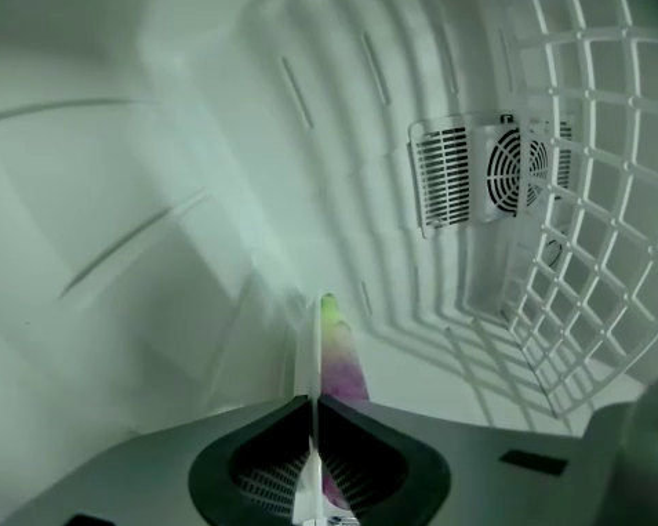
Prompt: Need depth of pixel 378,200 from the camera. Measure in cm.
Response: About 18.3 cm.

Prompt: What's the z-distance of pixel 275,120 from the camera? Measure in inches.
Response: Pixel 275,120 sits about 5.6 in away.

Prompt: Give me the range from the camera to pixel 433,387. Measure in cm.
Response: Roughly 19.8 cm from the viewpoint.

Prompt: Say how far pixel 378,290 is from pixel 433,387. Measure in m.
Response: They're about 0.128 m apart.

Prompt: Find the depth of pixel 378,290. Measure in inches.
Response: Somewhere near 9.5 in.

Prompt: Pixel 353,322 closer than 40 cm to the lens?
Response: Yes.

